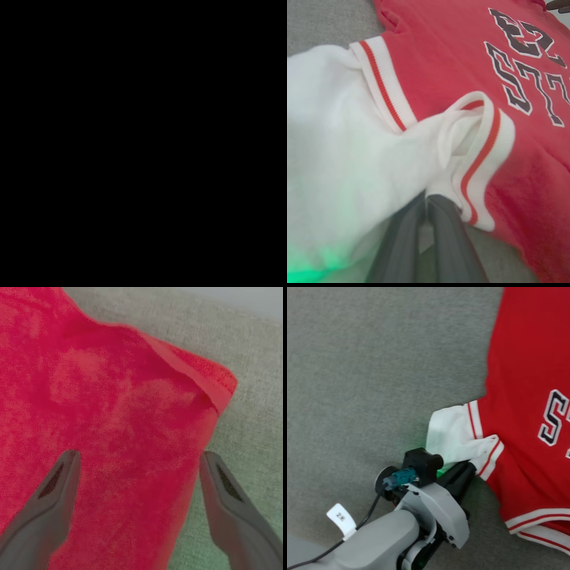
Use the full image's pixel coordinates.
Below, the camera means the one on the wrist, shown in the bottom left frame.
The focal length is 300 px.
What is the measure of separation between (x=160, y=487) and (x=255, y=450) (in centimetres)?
4.9

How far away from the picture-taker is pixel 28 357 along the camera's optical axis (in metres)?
0.141

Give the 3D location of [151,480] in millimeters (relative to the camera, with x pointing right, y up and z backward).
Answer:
(4, -22, -130)

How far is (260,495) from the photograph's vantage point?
0.446ft

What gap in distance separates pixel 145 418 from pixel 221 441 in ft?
0.120

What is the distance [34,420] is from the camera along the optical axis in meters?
0.135

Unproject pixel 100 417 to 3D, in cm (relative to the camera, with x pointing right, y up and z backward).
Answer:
(-1.8, 0.5, -13.5)

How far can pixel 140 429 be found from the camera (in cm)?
13.5

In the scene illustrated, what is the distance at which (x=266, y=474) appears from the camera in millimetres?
139

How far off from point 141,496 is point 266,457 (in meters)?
0.061

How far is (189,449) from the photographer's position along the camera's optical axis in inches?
5.27

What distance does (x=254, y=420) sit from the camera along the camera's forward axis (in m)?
0.143

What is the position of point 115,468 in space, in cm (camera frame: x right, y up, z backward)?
(-1.1, -1.7, -13.2)

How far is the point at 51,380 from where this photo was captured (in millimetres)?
138

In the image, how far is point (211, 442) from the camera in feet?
0.457
